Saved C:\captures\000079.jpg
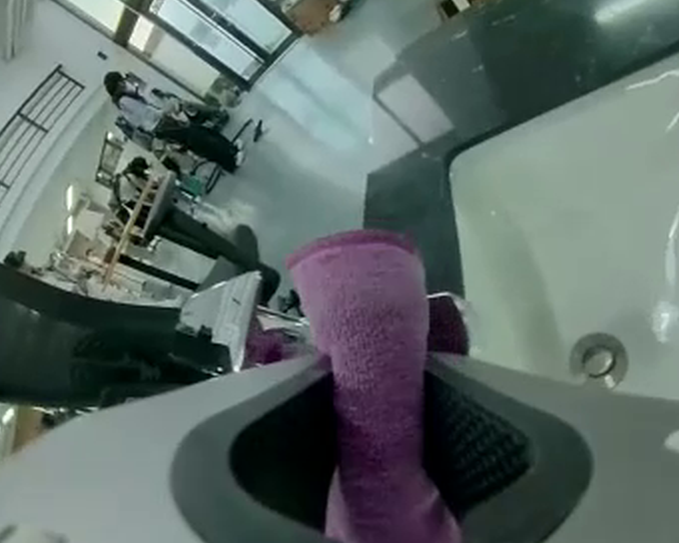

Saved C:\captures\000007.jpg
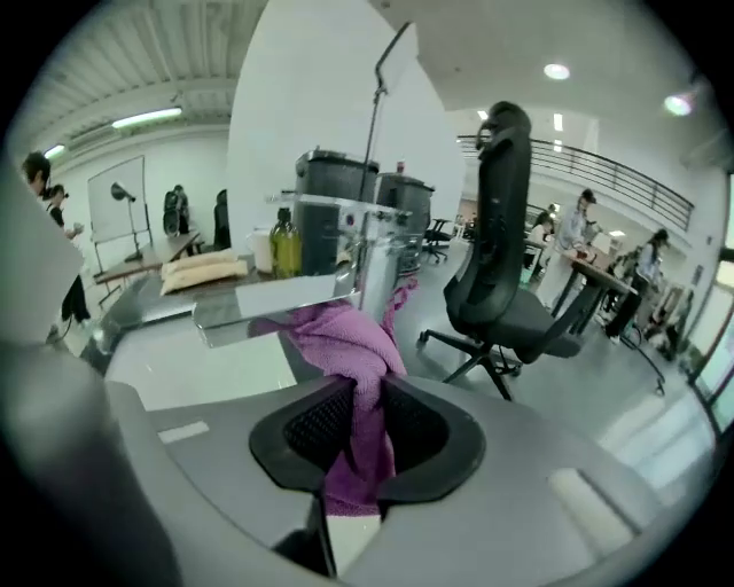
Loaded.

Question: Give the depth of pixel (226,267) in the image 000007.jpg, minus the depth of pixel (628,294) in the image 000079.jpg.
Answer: 97mm

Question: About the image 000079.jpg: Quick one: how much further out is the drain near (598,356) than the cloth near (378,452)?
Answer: 165mm

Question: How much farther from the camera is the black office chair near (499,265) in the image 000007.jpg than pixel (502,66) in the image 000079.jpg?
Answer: 212mm

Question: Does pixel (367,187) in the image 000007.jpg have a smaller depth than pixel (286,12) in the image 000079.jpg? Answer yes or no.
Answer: yes

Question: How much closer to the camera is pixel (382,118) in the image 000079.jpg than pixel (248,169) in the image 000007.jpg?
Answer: 273mm

